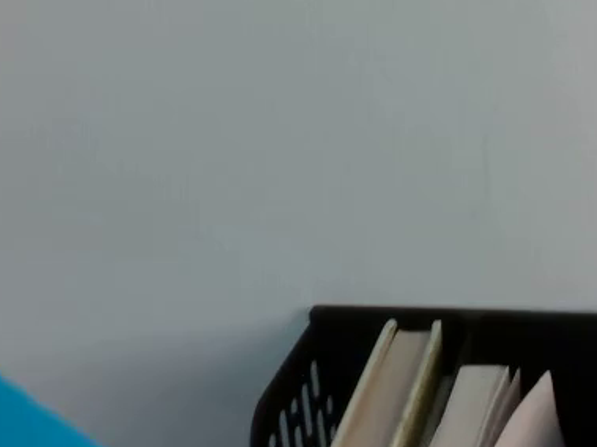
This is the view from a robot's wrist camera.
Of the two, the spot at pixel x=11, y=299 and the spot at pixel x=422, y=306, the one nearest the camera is the spot at pixel x=422, y=306.
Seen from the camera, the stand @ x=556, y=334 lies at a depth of 432 millimetres.
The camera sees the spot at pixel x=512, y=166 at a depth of 420 millimetres.
